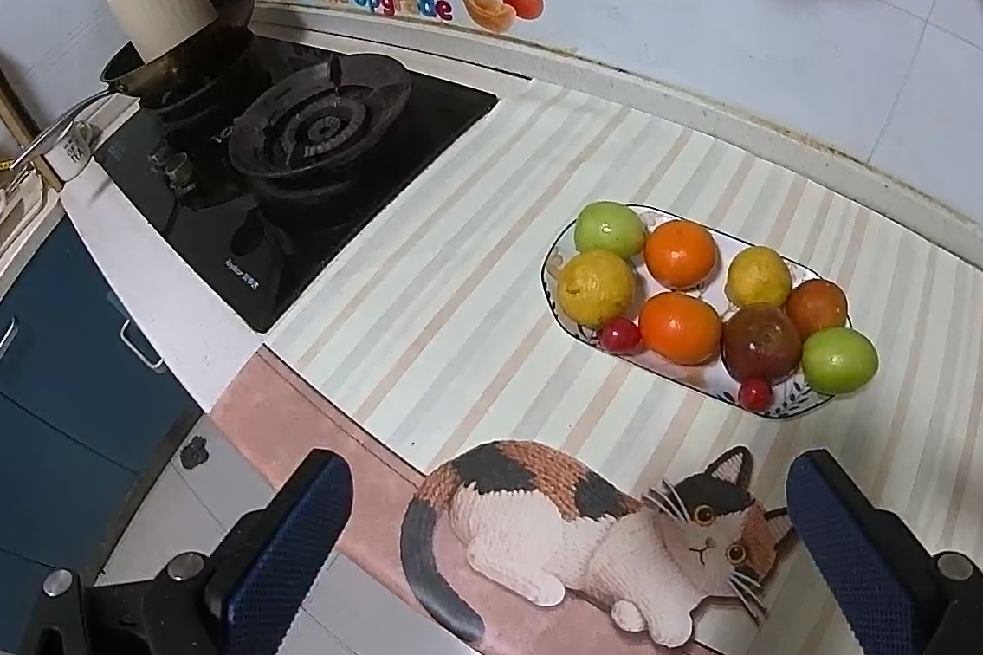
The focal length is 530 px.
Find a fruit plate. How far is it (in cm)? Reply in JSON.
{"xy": [709, 379], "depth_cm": 41.3}
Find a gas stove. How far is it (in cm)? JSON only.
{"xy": [257, 168], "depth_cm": 54.3}
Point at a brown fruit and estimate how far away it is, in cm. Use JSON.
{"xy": [762, 344], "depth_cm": 37.6}
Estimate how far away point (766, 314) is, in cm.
38.5
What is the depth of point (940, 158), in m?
0.439
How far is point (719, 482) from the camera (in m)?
0.380
